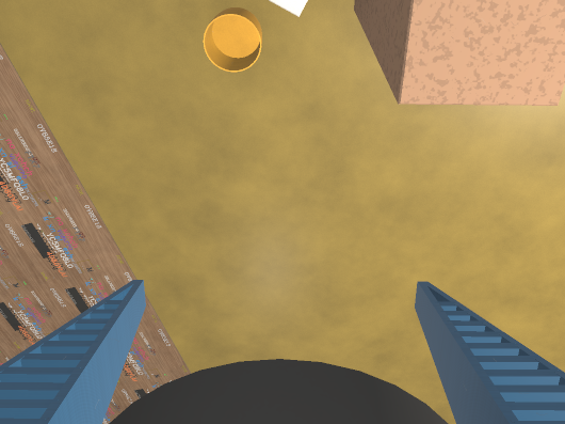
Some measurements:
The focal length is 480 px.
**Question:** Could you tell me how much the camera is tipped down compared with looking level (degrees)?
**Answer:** 55°

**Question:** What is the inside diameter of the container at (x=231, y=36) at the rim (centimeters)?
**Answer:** 4.3 centimeters

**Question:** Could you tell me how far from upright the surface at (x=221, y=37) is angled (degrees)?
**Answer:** 90°

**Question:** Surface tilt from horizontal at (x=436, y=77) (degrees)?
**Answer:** 0°

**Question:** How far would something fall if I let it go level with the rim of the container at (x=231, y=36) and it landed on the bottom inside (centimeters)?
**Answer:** 2.9 centimeters

